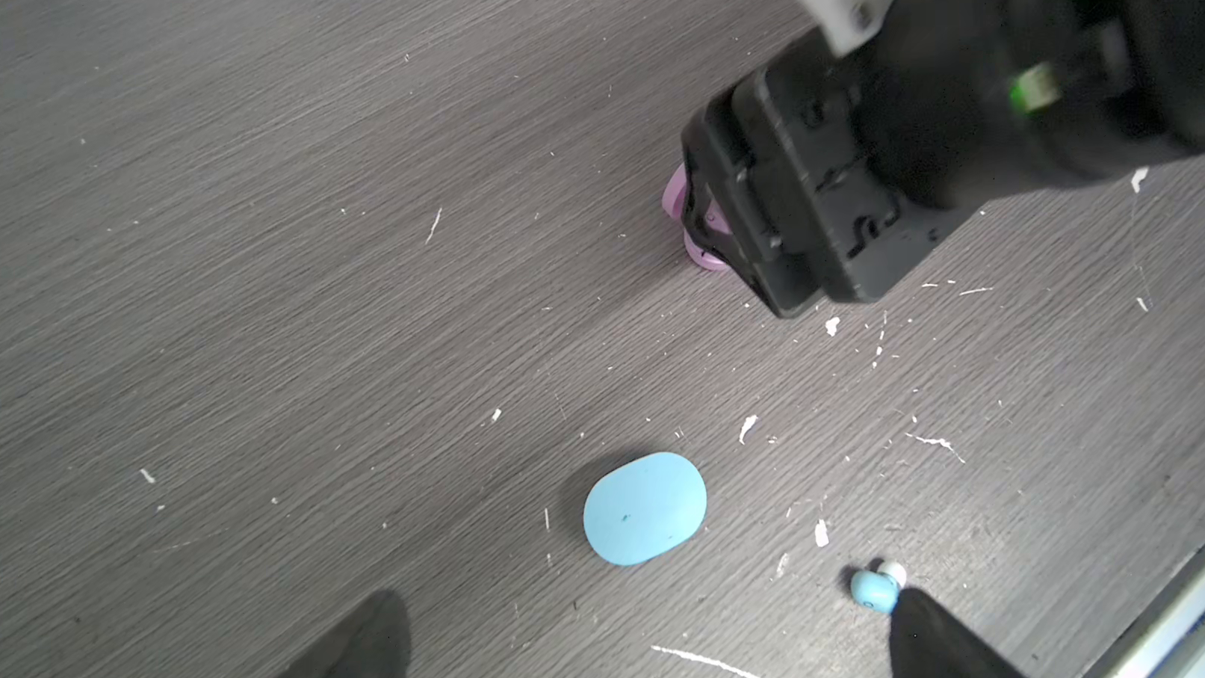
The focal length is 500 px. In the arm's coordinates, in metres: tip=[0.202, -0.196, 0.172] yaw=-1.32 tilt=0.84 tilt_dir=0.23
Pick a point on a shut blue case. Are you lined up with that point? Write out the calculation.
Shut blue case: at (644, 507)
Where the gripper would land if lowered straight down: (633, 574)
Error right in the picture ≈ 0.005 m
Error up in the picture ≈ 0.028 m
Picture right, in the arm's axes = (cos(yaw), sin(yaw)) = (cos(-1.32), sin(-1.32)) = (0.248, -0.969)
Picture up, in the arm's axes = (-sin(yaw), cos(yaw)) = (0.969, 0.248)
Move = error right * picture right + error up * picture up = 0.005 * (0.248, -0.969) + 0.028 * (0.969, 0.248) = (0.028, 0.002) m
Goal = tip + move = (0.202, -0.196) + (0.028, 0.002) = (0.230, -0.194) m
Distance to move = sqrt(0.028^2 + 0.002^2) = 0.028 m
Lined up (within 0.02 m)? 0.028 >= 0.02, so no
